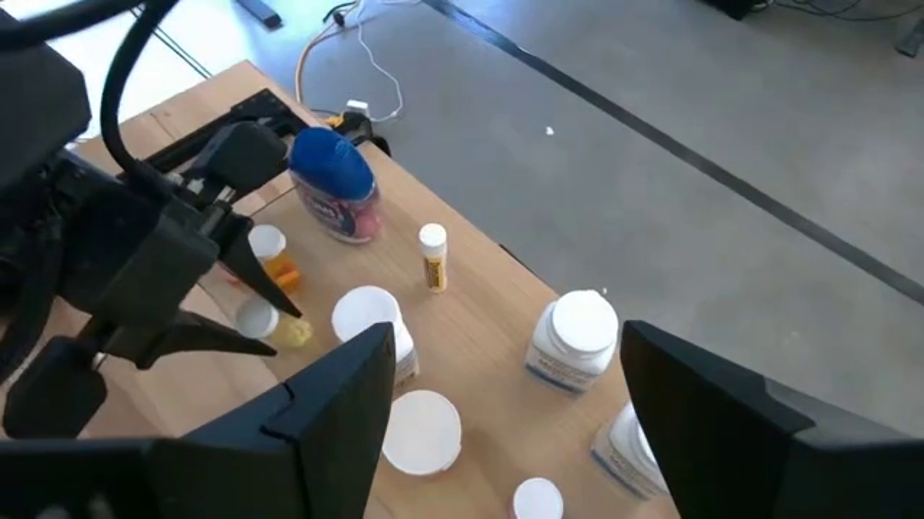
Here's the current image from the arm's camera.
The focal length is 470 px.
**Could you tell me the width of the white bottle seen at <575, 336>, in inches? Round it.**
I'd estimate 2 in.

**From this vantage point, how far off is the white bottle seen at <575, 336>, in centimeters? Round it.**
I'd estimate 27 cm.

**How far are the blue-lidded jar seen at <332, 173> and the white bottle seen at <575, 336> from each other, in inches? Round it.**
That's roughly 8 in.

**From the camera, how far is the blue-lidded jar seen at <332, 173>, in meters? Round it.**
Roughly 0.32 m from the viewpoint.

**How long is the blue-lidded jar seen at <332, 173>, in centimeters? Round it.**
Around 10 cm long.

